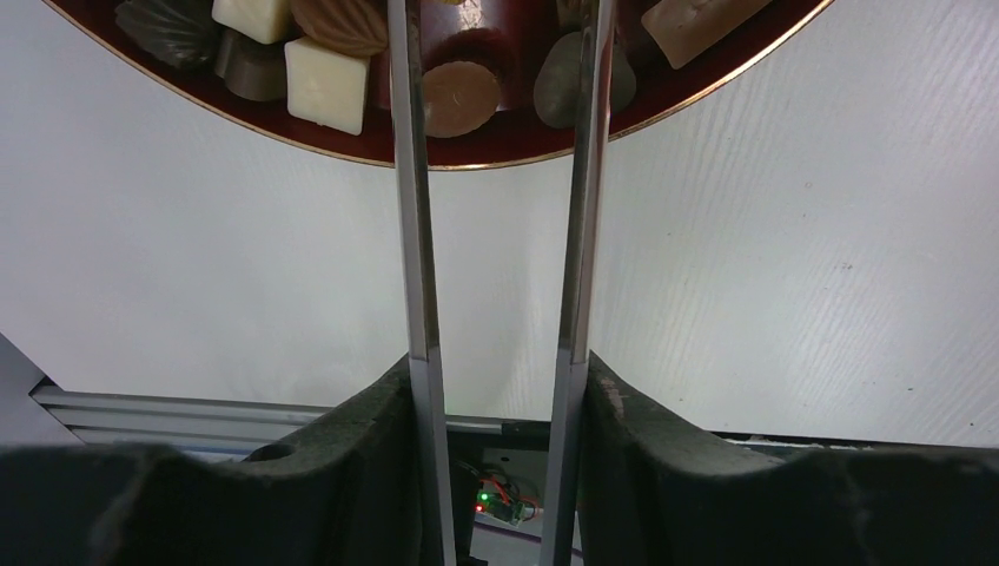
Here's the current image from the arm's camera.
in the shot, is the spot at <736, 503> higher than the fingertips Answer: No.
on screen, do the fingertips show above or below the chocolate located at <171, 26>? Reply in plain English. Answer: The fingertips appear below the chocolate located at <171, 26> in the image.
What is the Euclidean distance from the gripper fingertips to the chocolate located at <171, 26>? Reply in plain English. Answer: Distance is 14.4 centimeters.
